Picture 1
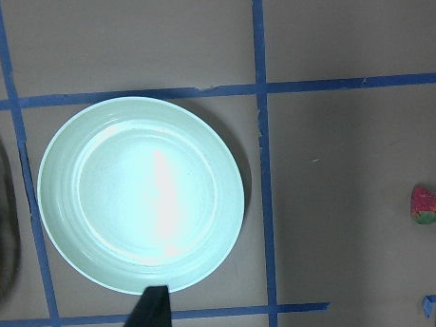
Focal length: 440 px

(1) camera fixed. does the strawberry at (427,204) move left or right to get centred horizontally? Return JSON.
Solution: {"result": "left"}
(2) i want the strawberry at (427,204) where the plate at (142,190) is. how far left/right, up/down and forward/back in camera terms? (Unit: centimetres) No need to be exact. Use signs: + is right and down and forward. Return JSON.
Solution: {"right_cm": -28, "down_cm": -1, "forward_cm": 1}
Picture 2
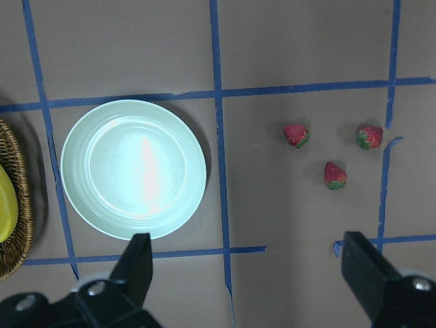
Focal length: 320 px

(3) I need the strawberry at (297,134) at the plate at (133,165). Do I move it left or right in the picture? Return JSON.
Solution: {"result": "left"}
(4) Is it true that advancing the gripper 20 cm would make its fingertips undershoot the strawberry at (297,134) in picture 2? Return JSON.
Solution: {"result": true}
